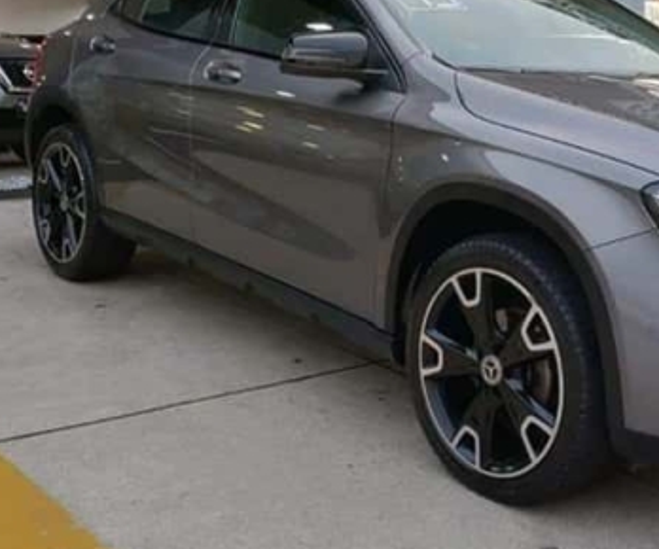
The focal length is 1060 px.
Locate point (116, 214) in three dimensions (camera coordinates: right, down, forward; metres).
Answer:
(-0.96, -0.28, 4.91)

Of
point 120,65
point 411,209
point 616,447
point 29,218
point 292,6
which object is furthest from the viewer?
point 29,218

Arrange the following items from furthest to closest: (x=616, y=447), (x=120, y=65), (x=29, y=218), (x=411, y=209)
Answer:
(x=29, y=218), (x=120, y=65), (x=411, y=209), (x=616, y=447)

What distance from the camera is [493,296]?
9.61ft

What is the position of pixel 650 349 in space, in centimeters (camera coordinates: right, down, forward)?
(77, 18, 250)

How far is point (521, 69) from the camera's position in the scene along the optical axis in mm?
3355

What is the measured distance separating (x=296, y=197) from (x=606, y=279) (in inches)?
54.2

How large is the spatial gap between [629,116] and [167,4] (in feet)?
8.34

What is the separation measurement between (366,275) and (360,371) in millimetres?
858

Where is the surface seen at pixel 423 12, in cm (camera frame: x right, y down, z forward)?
(32, -89, 354)

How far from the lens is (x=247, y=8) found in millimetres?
4146

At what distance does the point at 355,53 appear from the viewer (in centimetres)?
326

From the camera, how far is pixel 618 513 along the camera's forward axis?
2.96 meters

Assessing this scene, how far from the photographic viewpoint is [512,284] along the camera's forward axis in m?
2.84

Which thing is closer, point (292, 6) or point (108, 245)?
point (292, 6)

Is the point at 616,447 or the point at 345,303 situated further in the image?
the point at 345,303

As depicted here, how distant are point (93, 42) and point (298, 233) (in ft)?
6.50

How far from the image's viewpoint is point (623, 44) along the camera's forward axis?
3.81 metres

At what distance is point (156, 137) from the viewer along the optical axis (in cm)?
448

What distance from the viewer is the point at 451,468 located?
3.13 meters

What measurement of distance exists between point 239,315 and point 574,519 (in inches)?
91.2

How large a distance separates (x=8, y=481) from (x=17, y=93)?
20.8 feet

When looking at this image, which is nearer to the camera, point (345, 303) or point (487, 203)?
point (487, 203)
